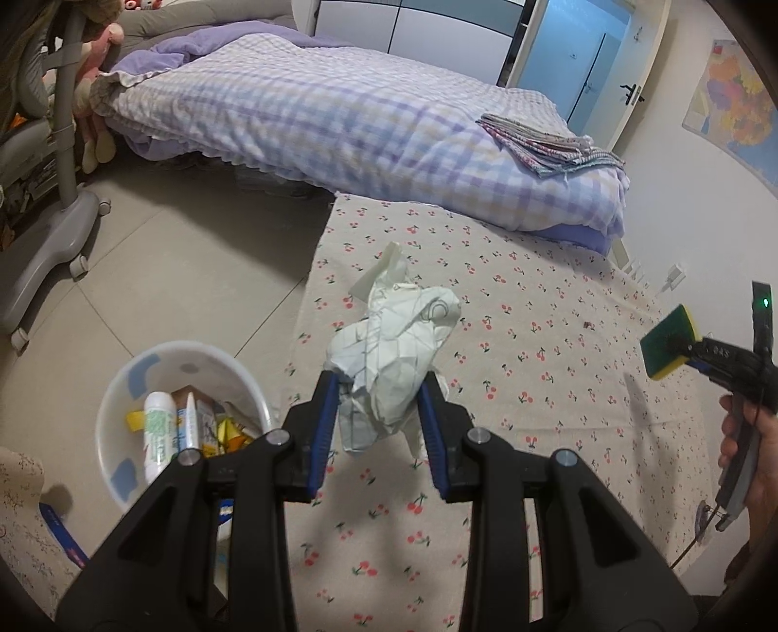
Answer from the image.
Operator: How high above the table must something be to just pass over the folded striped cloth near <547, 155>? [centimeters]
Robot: Measured up from the table, the highest point of the folded striped cloth near <547, 155> is at 17.5cm.
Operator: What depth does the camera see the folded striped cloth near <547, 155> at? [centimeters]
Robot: The camera is separated from the folded striped cloth near <547, 155> by 36.5cm.
